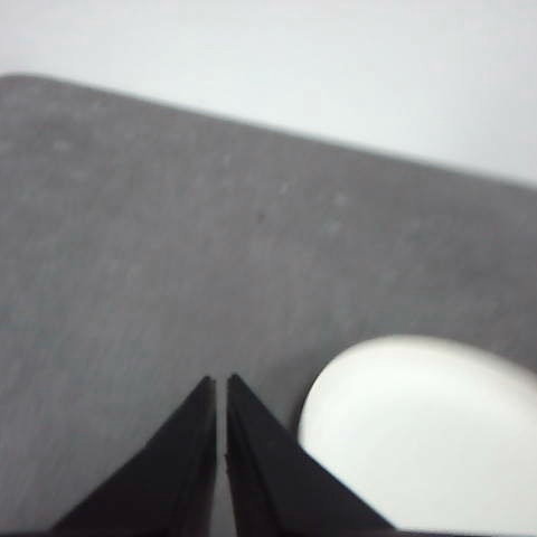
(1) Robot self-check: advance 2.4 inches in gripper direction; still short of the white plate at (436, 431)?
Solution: Yes.
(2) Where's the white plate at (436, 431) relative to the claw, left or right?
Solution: Right!
